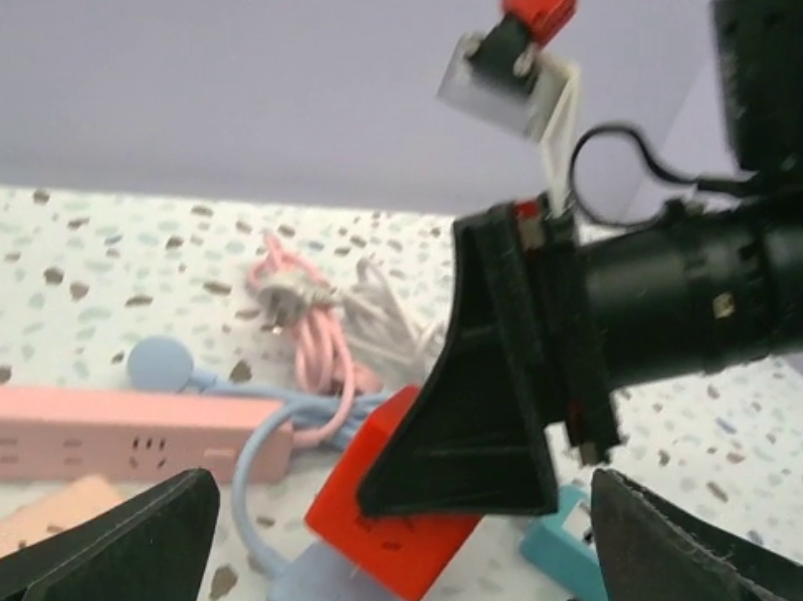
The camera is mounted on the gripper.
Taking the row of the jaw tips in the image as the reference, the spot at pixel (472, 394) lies above it.
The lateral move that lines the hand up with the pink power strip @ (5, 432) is 20 centimeters left.
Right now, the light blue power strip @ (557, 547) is 25 centimeters from the gripper tips.
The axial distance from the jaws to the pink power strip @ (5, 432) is 10 centimeters.
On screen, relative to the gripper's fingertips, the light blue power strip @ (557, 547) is lower.
